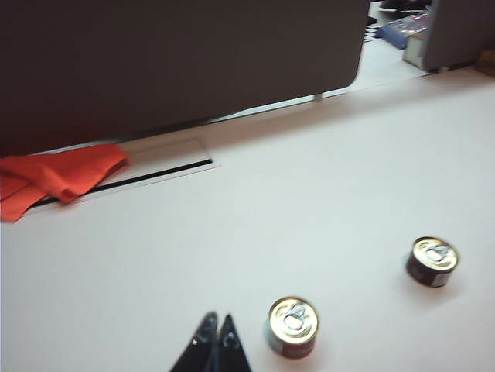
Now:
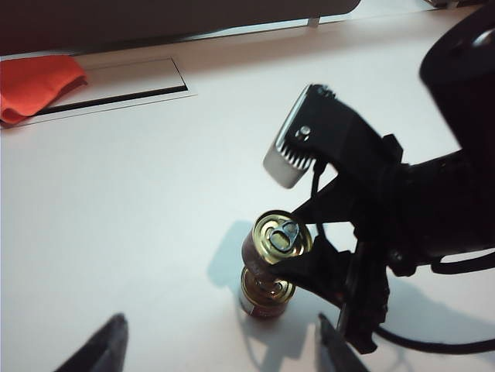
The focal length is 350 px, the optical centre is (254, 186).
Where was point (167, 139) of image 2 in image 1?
[197, 204]
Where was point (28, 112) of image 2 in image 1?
[81, 191]
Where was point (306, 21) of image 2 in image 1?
[312, 97]
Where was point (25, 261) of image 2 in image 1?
[79, 316]
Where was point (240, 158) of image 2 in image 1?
[261, 215]
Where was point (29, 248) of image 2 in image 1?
[83, 305]
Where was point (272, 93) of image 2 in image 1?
[286, 158]
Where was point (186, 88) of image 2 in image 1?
[210, 161]
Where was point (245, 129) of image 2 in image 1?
[264, 190]
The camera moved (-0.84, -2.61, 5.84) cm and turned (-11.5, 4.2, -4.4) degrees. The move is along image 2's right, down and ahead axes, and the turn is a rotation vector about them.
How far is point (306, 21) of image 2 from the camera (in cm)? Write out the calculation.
Match in image 1: (312, 97)
Lens distortion: small
With the camera's turn undone = (312, 97) rotated by (11.5, -4.2, 4.4) degrees = (299, 23)
Shift in x = 299 - 306 = -7 px, too small to triangulate
Depth by eye ~ 76.9 cm
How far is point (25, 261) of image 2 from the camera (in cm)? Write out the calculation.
Match in image 1: (79, 316)
Lens distortion: small
With the camera's turn undone = (79, 316) rotated by (11.5, -4.2, 4.4) degrees = (48, 230)
Shift in y = 230 - 261 = -31 px
Pixels from centre = 230 - 186 = 44 px
Depth = (focal length * move down - pixels from centre * move ahead) / shift = (350 * (-2.61) - 44 * 5.84) / (-31) = (-913.5 - 256.96) / (-31) = -1170.46 / (-31) = 37.8 cm
